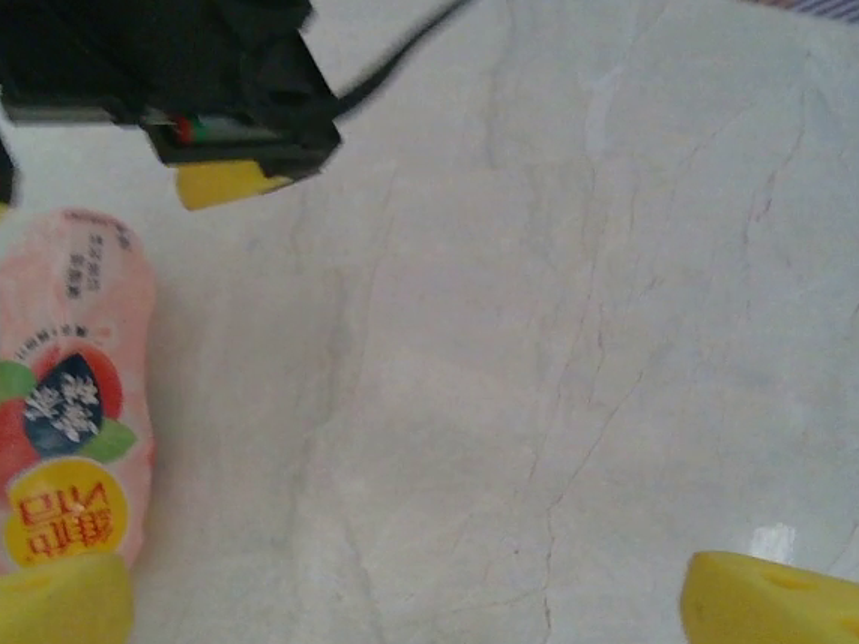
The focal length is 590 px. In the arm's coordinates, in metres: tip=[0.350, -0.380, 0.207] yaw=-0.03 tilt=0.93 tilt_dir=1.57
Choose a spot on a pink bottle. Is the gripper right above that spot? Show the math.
Pink bottle: at (66, 407)
Spot straight below the gripper: (419, 633)
Error right in the picture: about -0.143 m
Error up in the picture: about 0.082 m
Picture right, in the arm's axes = (cos(yaw), sin(yaw)) = (cos(-0.03), sin(-0.03)) = (1.000, -0.030)
Picture up, in the arm's axes = (-sin(yaw), cos(yaw)) = (0.030, 1.000)
Move = error right * picture right + error up * picture up = -0.143 * (1.000, -0.030) + 0.082 * (0.030, 1.000) = (-0.141, 0.086) m
Goal = tip + move = (0.350, -0.380) + (-0.141, 0.086) = (0.209, -0.294) m
Distance to move = sqrt((-0.141)^2 + 0.086^2) = 0.165 m
Lined up (within 0.02 m)? 0.165 >= 0.02, so no
